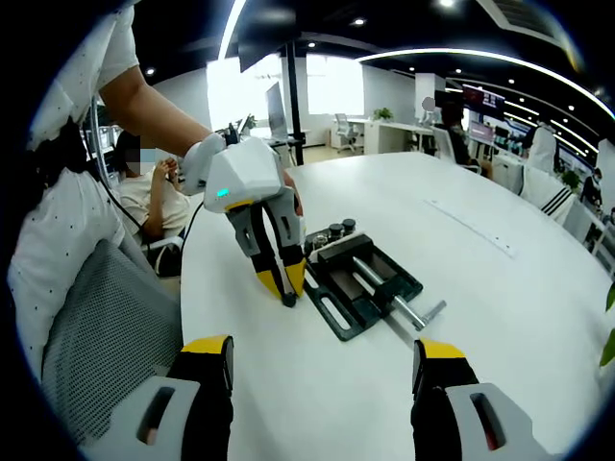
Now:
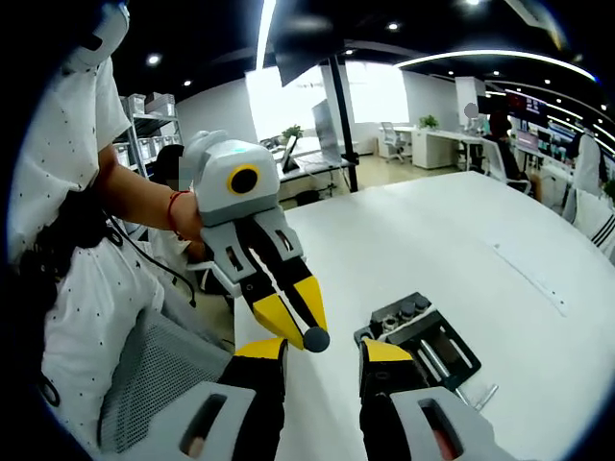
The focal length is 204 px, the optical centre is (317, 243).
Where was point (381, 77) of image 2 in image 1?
[341, 70]
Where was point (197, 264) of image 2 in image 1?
[152, 243]
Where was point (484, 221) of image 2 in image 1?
[423, 185]
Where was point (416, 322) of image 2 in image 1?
[345, 241]
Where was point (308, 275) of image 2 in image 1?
moved
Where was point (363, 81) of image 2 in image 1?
[322, 73]
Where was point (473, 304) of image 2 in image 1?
[409, 241]
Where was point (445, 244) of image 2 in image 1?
[381, 199]
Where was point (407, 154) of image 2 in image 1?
[359, 144]
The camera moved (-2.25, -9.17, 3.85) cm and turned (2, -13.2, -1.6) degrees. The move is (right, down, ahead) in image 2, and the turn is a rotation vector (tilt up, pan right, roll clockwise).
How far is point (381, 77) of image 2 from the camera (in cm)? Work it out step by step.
Same point in image 1: (341, 70)
Lens distortion: too large to triangulate
Depth ~ 342.4 cm
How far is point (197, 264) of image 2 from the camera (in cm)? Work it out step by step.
Same point in image 1: (152, 243)
Lens distortion: too large to triangulate
Depth ~ 84.4 cm
